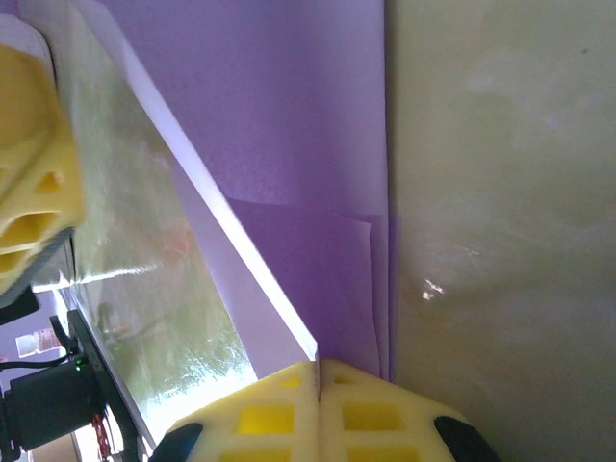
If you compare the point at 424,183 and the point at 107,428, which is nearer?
the point at 424,183

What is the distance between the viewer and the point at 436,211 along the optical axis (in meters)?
0.068

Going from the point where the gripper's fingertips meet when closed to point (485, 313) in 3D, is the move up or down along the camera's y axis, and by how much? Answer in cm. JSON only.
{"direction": "up", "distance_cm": 2.3}

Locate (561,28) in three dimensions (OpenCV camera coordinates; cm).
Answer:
(3.4, -2.7, 5.0)

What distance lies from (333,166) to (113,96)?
0.172 meters

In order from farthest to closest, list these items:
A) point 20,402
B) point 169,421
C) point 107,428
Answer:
1. point 107,428
2. point 20,402
3. point 169,421

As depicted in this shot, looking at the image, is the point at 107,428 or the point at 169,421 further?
the point at 107,428

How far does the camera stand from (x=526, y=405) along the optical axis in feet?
0.199

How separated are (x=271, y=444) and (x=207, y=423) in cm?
1.3

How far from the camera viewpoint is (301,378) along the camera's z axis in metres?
0.080

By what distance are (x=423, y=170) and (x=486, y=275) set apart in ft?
0.070

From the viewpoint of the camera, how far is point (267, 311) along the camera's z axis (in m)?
0.113

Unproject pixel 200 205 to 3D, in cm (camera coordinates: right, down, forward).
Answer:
(-4.0, -0.9, 13.5)

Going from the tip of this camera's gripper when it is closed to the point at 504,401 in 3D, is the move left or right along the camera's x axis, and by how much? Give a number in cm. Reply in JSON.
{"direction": "right", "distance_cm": 3.1}

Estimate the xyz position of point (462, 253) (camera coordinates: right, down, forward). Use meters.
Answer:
(0.026, 0.004, 0.065)

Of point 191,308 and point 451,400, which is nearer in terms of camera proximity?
point 451,400

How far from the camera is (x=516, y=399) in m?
0.062

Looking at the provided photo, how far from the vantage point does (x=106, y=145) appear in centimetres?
22.4

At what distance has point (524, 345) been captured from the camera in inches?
2.34

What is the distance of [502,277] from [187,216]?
4.64 inches

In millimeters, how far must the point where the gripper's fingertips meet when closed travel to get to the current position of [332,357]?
6

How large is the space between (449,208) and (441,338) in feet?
0.082

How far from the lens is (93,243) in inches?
11.62

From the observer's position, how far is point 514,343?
61mm

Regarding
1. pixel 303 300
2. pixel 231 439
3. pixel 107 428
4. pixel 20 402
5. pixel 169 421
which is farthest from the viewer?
pixel 107 428

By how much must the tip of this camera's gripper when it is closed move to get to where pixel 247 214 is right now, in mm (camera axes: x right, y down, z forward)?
(-20, -42, 17)
